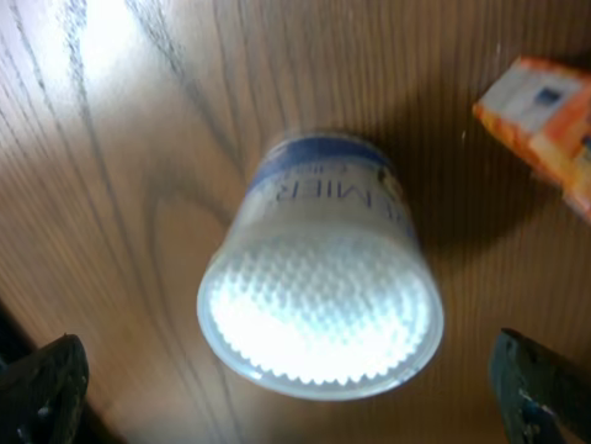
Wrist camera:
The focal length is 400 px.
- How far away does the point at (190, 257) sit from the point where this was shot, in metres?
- I'd estimate 0.23 metres.
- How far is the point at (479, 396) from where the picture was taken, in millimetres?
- I'd say 270 millimetres.
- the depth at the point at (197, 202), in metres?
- About 0.21 metres.
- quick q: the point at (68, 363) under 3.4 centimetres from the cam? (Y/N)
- N
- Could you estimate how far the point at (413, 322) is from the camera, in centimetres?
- 13 centimetres, roughly.
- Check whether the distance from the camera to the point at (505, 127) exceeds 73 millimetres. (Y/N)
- Y
